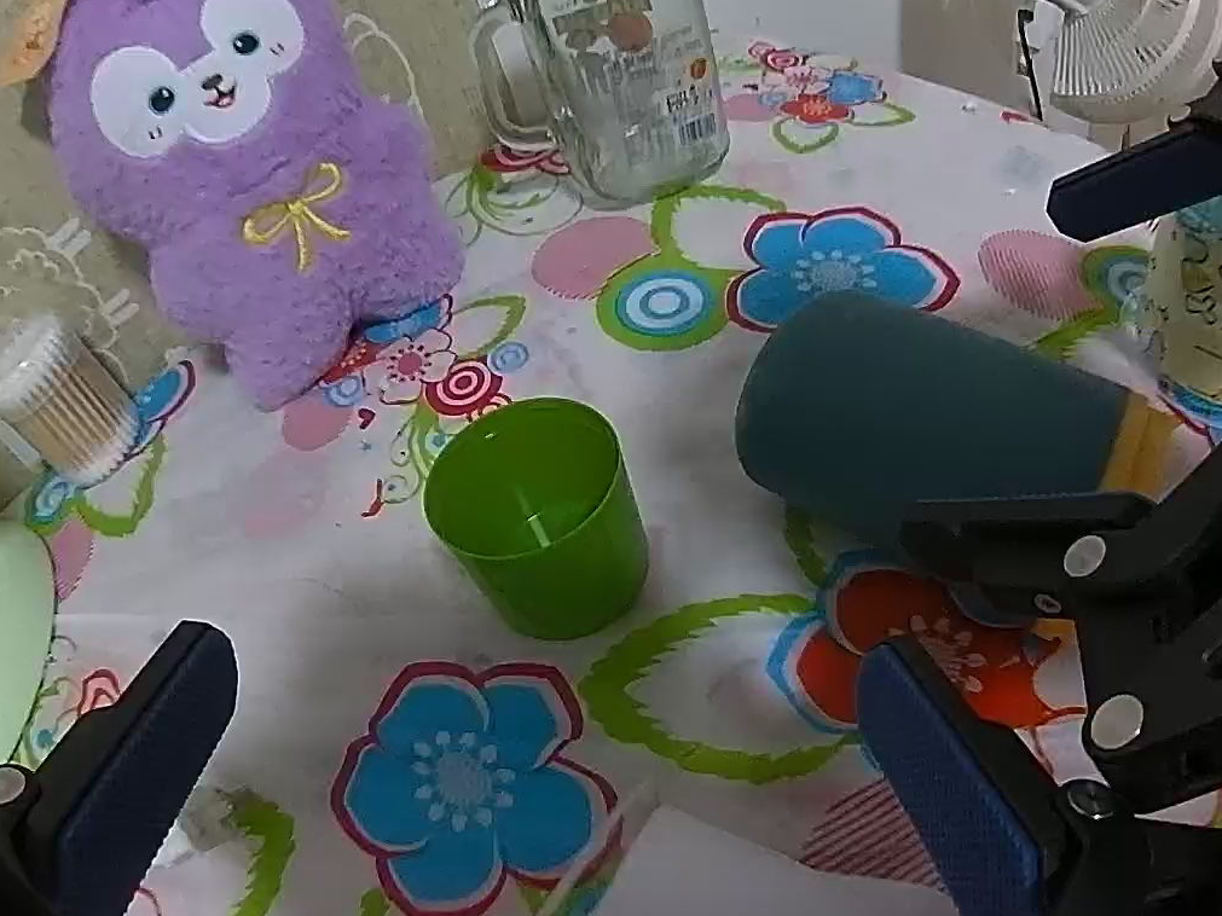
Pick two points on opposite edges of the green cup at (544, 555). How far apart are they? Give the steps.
Physical size ~ 6.6 cm
Endpoints: (501, 408), (569, 638)
Apparent size = sqrt((569 - 501)**2 + (638 - 408)**2) = 240 px
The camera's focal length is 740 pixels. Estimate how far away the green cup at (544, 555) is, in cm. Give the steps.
Depth = focal length * physical size / apparent size = 740 * 6.6 / 240 = 20.4 cm
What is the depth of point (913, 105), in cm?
33.1
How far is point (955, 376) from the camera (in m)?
0.157
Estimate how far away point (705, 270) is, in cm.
28.8
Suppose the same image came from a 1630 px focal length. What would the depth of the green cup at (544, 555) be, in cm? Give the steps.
Depth = focal length * physical size / apparent size = 1630 * 6.6 / 240 = 44.8 cm
